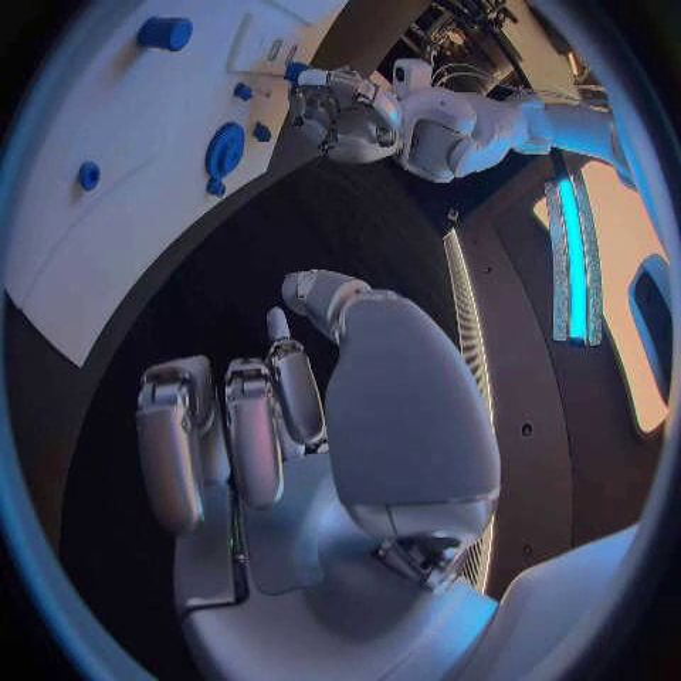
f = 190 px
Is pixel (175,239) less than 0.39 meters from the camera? yes
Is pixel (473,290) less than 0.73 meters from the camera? no
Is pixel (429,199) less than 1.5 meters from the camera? no
